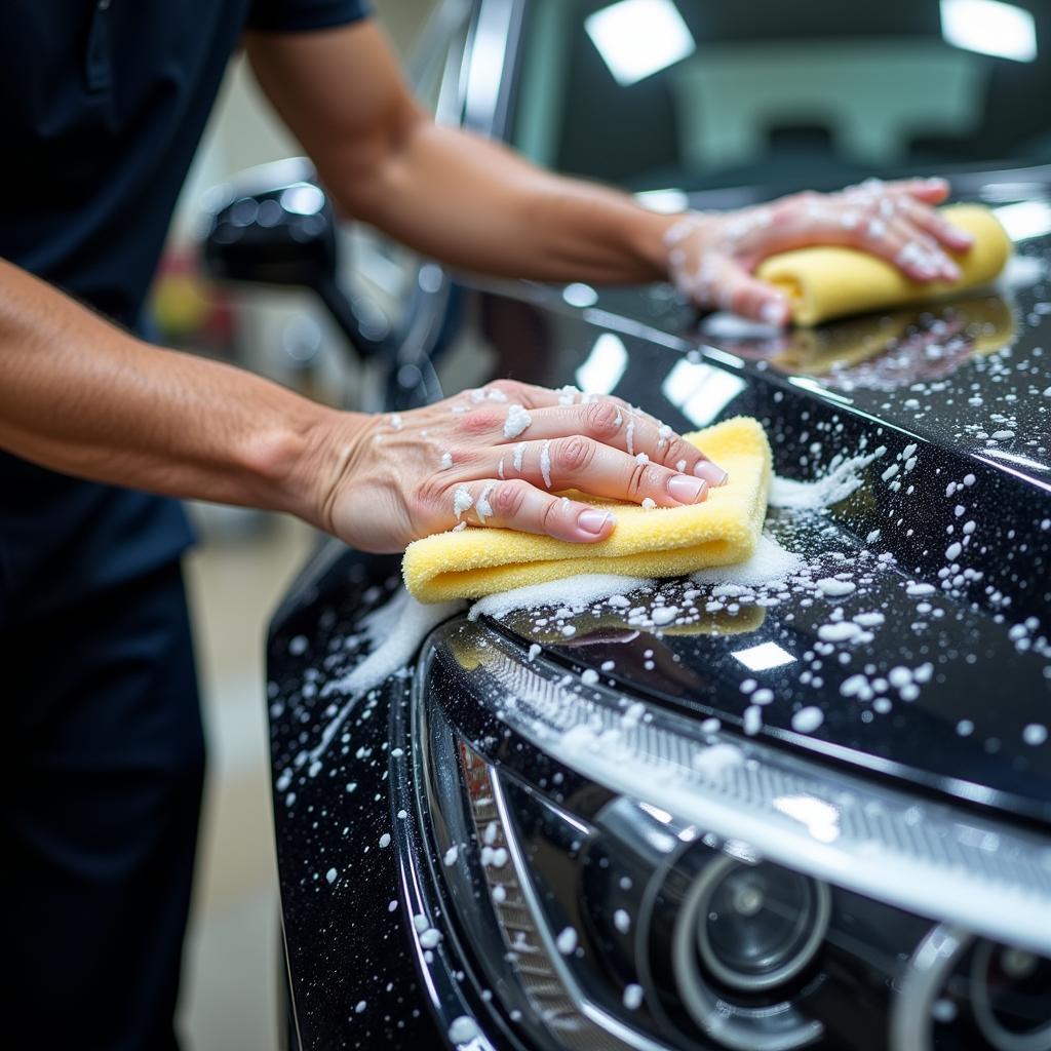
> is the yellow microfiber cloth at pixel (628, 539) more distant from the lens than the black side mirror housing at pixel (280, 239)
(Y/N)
N.
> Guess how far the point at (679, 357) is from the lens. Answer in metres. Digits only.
1.177
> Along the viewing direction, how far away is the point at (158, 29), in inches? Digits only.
50.0
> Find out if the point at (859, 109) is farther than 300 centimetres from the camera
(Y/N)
N.
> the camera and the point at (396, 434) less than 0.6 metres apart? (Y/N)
N.
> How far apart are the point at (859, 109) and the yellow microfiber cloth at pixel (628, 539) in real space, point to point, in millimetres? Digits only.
879
